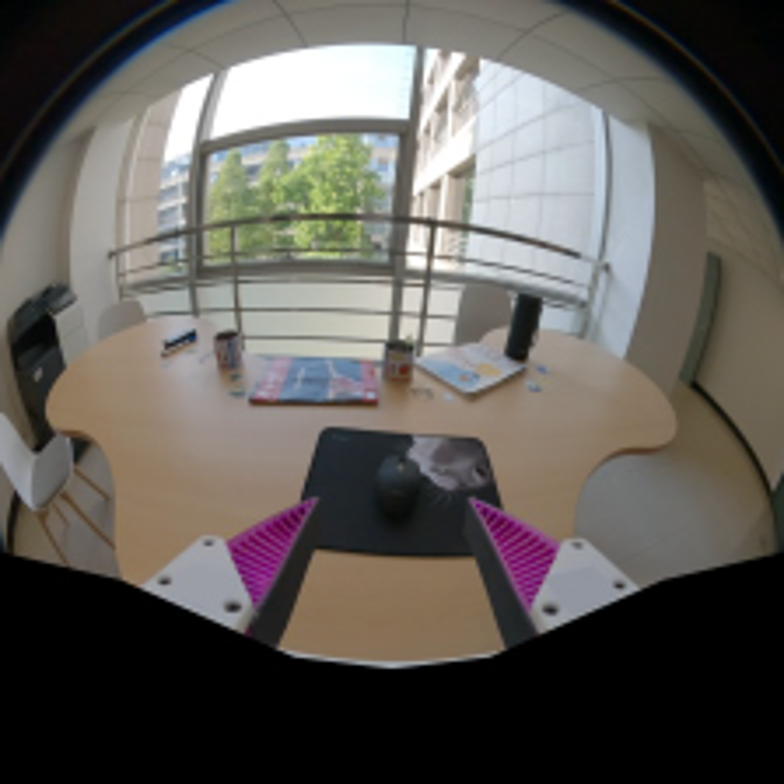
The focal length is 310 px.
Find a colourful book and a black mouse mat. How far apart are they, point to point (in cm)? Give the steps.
Colourful book: at (313, 379), depth ≈ 68.6 cm
Black mouse mat: at (351, 470), depth ≈ 46.8 cm
Offset across the image ≈ 19.1 cm
Depth offset = 68.6 - 46.8 = 21.8 cm
Straight-line distance = √(offset across the image² + depth offset²) = √(19.1² + 21.8²) = 29.0 cm
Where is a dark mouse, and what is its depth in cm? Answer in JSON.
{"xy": [400, 495], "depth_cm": 39.5}
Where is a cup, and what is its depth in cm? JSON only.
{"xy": [229, 355], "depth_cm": 68.9}
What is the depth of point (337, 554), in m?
0.341
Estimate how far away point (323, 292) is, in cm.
194.5
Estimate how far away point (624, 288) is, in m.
1.602
